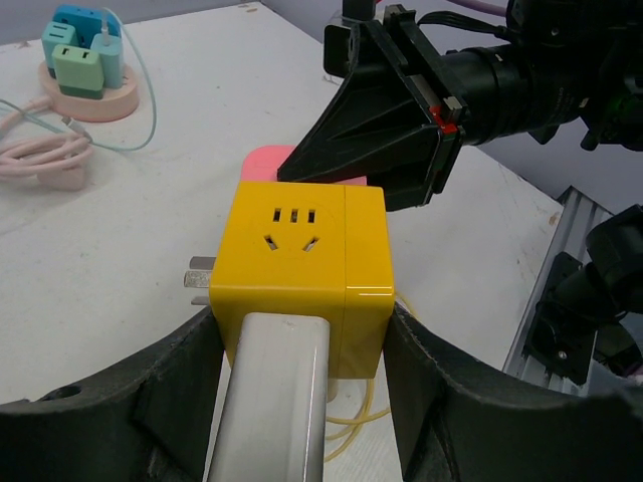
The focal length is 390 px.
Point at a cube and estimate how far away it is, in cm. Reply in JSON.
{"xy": [302, 261], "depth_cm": 12.7}
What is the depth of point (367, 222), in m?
0.141
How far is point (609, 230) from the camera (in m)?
0.404
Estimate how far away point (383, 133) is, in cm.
20.2
